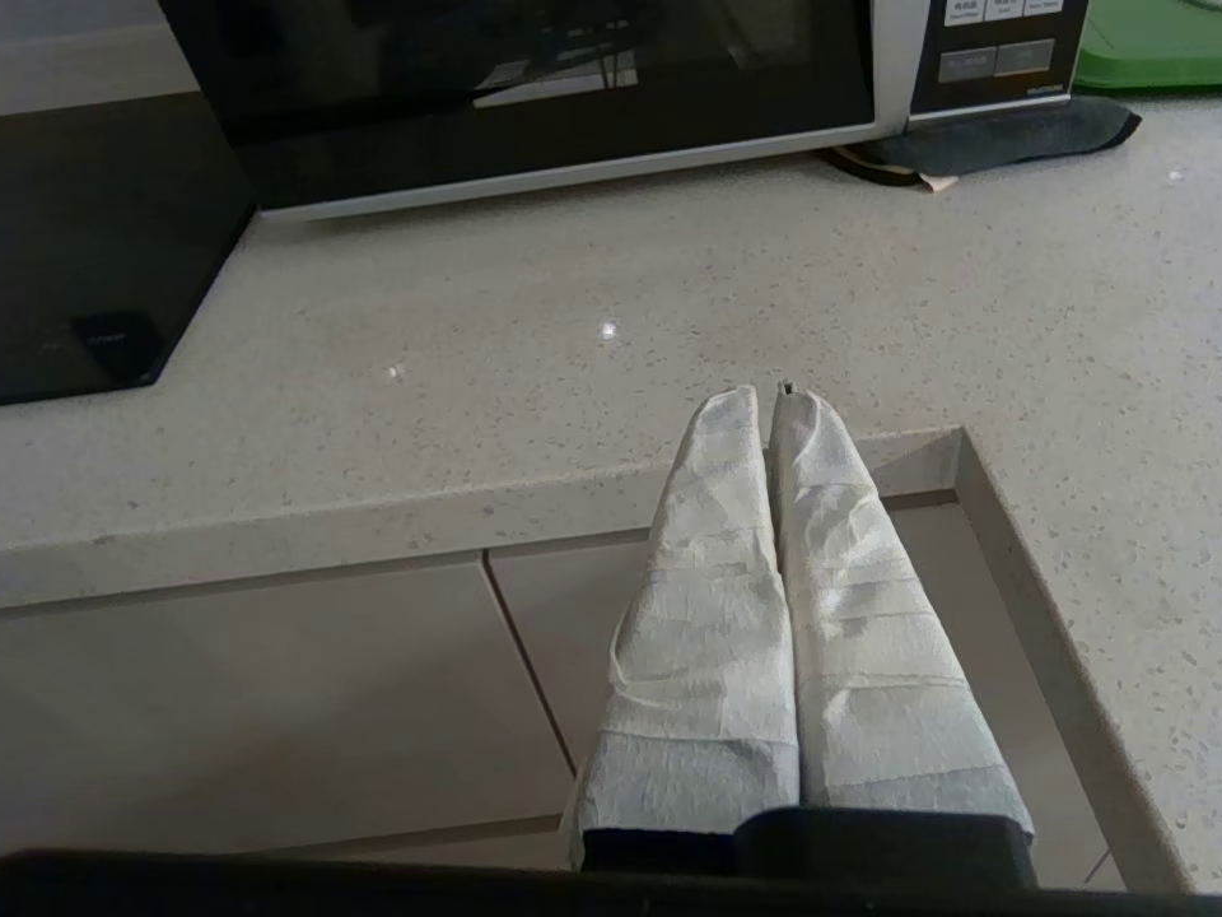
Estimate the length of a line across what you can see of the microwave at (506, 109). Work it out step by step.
True size ≈ 44.2 cm
Edges: (213, 109), (997, 109)
Apparent size = 997 − 213 = 784 px
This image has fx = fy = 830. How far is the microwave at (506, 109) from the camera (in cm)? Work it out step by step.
Depth = focal length × true size ÷ apparent size = 830 × 44.2 ÷ 784 = 46.8 cm
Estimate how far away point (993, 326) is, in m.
0.391
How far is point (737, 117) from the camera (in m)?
0.469
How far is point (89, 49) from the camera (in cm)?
73.5
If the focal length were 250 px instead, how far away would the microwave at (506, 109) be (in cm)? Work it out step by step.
Depth = focal length × true size ÷ apparent size = 250 × 44.2 ÷ 784 = 14.1 cm
